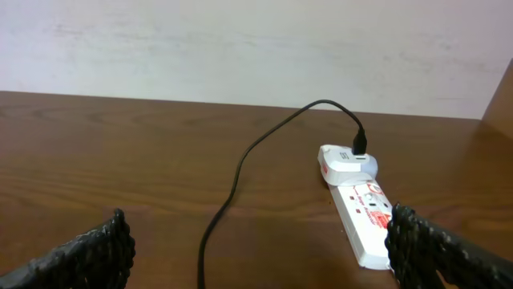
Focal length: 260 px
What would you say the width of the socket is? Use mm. around 63 mm
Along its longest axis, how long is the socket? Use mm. around 154 mm
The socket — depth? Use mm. around 301 mm
